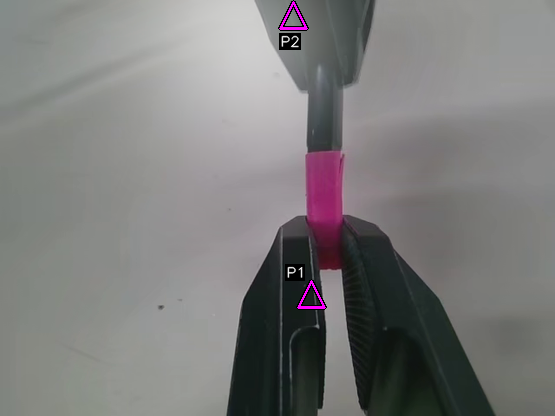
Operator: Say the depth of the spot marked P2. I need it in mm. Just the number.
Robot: 88
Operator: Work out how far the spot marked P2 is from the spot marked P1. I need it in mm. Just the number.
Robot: 70
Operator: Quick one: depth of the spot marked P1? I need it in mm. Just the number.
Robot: 65
